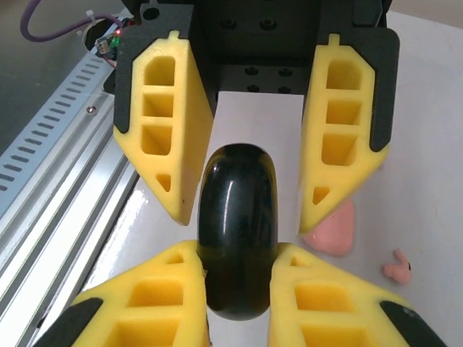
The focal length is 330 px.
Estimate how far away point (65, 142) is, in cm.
34.2
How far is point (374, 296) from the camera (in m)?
0.064
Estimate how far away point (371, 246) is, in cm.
31.2
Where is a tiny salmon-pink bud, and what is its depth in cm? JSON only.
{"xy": [397, 267], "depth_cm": 29.1}
